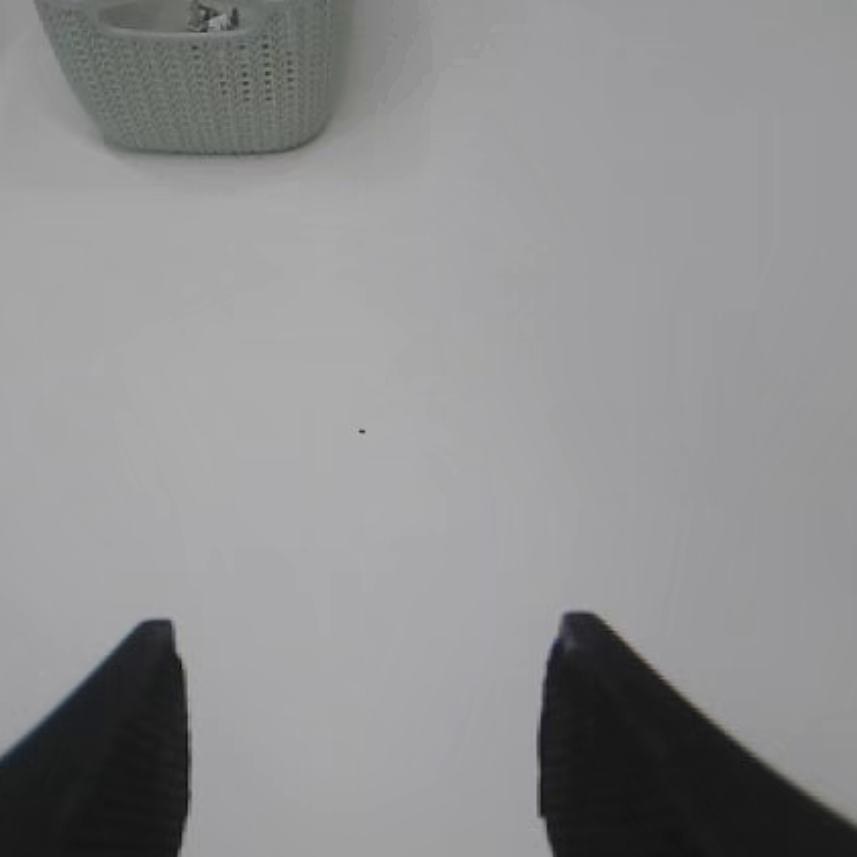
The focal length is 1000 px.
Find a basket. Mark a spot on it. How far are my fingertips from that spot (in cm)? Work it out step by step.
Where the fingertips would meet: at (359, 644), depth ~ 12.1 cm
Basket: at (168, 86), depth ~ 48.2 cm
Ahead = object depth - fingertip depth = 48.2 - 12.1 = 36.1 cm
Right of the fingertips ~ -9.5 cm
Down from the fingertips ~ -19.2 cm
Total distance = sqrt(ahead**2 + right**2 + down**2) = sqrt(36.1**2 + (-9.5)**2 + (-19.2)**2) = 42.0 cm
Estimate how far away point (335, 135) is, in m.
0.54
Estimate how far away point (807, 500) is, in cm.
39.4
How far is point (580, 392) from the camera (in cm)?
42.7
